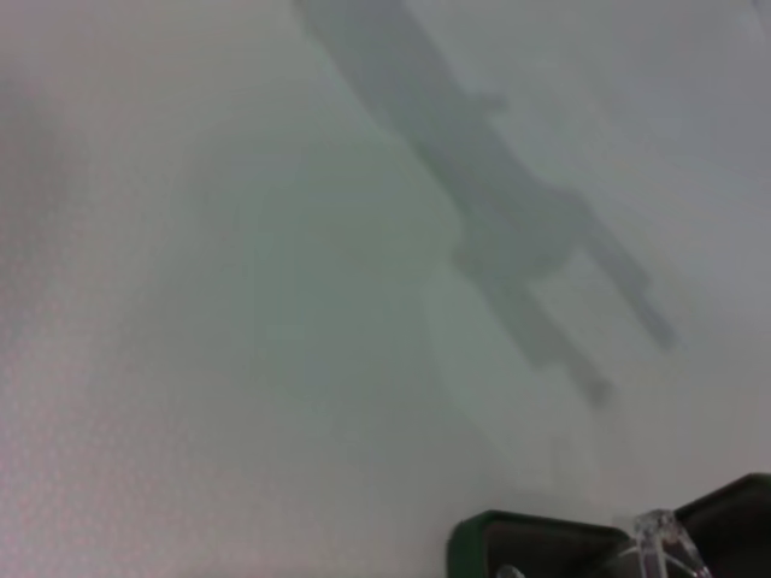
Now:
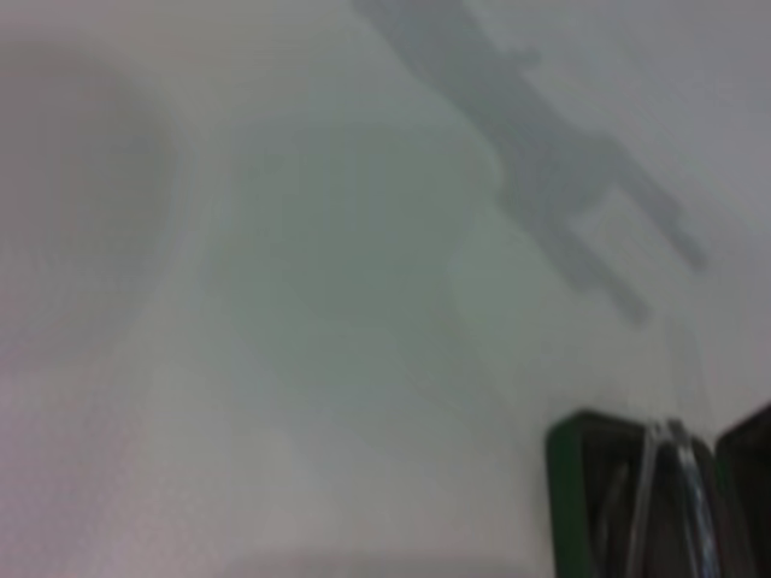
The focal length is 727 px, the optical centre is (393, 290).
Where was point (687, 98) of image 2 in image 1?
[660, 157]
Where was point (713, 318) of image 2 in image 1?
[679, 403]
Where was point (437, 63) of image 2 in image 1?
[394, 98]
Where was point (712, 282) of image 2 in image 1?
[679, 362]
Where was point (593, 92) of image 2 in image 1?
[562, 143]
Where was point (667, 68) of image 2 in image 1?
[641, 124]
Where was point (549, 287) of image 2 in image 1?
[501, 360]
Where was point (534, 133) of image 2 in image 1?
[495, 183]
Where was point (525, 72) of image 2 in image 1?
[491, 116]
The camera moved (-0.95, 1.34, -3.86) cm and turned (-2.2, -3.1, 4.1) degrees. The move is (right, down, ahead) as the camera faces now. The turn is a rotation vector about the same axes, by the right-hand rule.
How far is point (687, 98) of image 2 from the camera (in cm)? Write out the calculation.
Same point in image 1: (660, 157)
Lens distortion: small
With the camera's turn undone = (660, 157) rotated by (2.2, 3.1, -4.1) degrees = (696, 104)
Parallax in x = 696 − 687 = 9 px, too small to triangulate
Estimated depth ≈ 42.8 cm
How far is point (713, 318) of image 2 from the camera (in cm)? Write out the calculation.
Same point in image 1: (679, 403)
Lens distortion: small
With the camera's turn undone = (679, 403) rotated by (2.2, 3.1, -4.1) degrees = (731, 354)
Parallax in y = 354 − 318 = 36 px
Pixels from centre = 354 − 290 = 64 px
Depth = (focal length × move down − pixels from centre × move ahead) ÷ parallax = (727 × 1.34 − 64 × (-3.86)) ÷ 36 = (974.18 − (-247.04)) ÷ 36 = 1221.22 ÷ 36 = 33.9 cm
